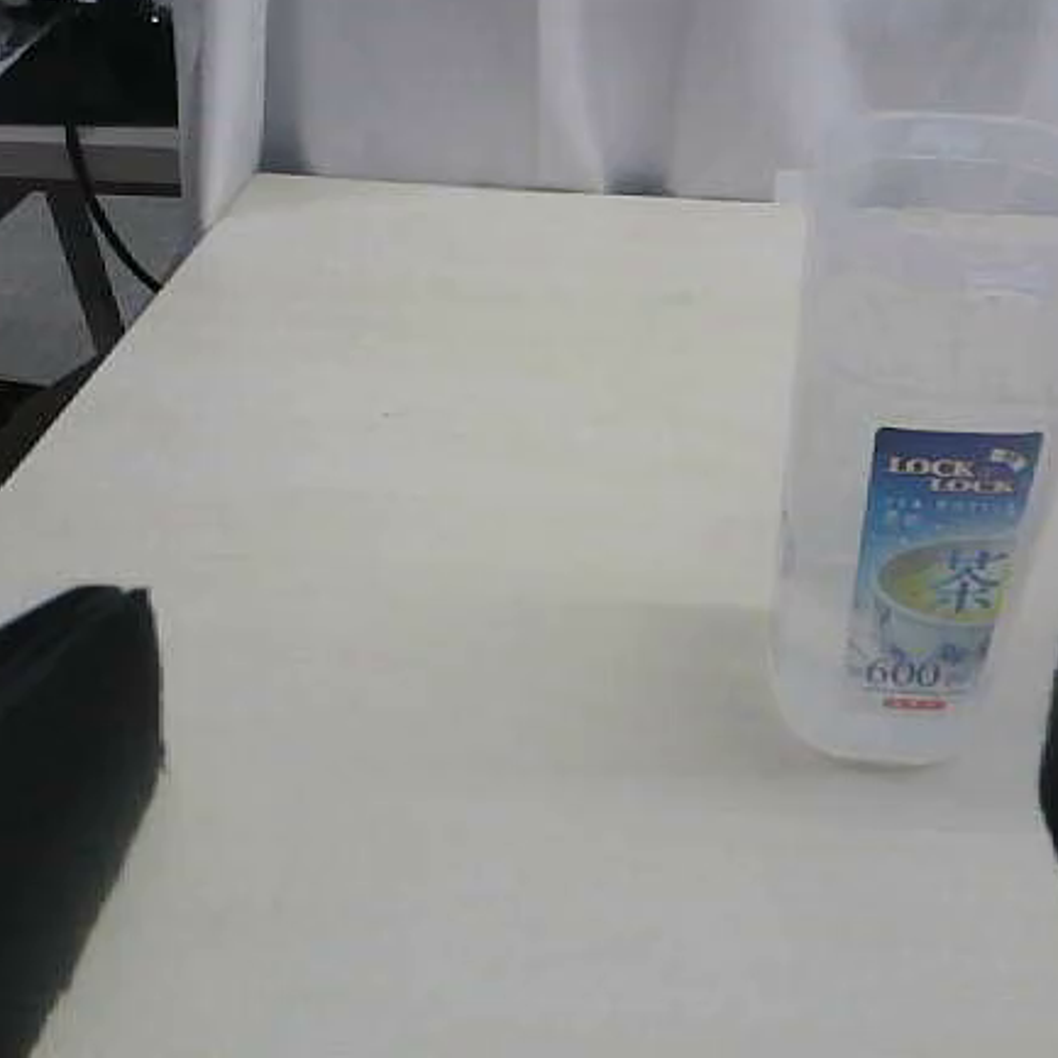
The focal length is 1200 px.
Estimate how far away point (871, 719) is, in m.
0.337
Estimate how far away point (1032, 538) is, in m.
0.306
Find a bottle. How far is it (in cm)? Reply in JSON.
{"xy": [978, 245], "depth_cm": 25.1}
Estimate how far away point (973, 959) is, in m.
0.296
